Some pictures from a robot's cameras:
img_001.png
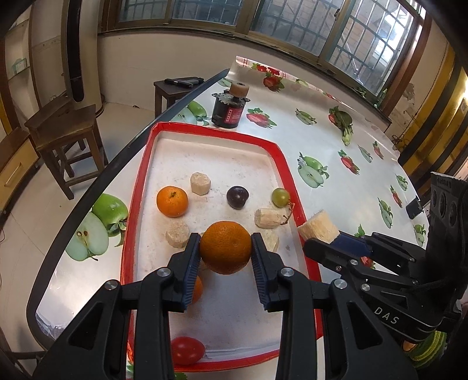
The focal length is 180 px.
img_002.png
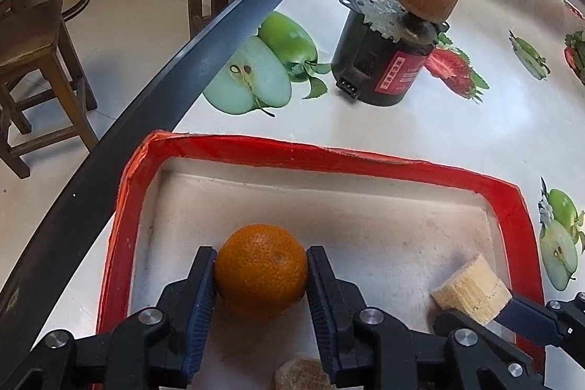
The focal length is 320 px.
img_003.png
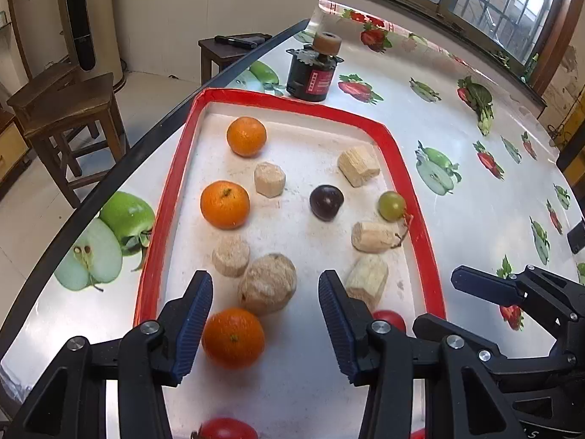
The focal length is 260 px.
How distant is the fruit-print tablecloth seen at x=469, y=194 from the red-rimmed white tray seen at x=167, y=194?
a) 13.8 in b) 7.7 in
a)
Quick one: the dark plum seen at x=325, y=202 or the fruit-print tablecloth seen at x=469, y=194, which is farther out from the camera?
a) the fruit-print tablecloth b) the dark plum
a)
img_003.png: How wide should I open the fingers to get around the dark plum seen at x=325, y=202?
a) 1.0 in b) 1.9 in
a)
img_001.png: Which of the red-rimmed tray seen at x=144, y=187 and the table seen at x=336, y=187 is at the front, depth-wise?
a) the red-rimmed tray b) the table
a)
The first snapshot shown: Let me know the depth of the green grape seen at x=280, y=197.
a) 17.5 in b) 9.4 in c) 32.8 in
b)
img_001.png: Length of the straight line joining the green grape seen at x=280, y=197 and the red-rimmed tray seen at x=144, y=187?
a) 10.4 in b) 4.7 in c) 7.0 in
c)
